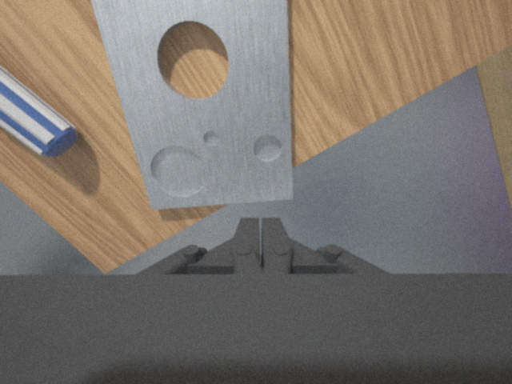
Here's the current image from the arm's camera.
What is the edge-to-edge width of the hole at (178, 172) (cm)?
4.0 centimeters

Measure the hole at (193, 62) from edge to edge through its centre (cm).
4.3 centimeters

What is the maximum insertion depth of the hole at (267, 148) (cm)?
0.6 centimeters

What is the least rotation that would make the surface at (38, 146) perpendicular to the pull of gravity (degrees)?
8°

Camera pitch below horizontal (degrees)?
64°

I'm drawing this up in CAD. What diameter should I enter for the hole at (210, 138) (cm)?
1.0 centimeters

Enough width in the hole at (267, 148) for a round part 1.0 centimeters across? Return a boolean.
True

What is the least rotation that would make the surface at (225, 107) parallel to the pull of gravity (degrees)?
90°

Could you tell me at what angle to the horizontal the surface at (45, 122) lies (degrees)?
53°

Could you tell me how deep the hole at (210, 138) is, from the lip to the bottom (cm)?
0.3 centimeters

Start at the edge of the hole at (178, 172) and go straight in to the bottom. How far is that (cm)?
0.4 centimeters

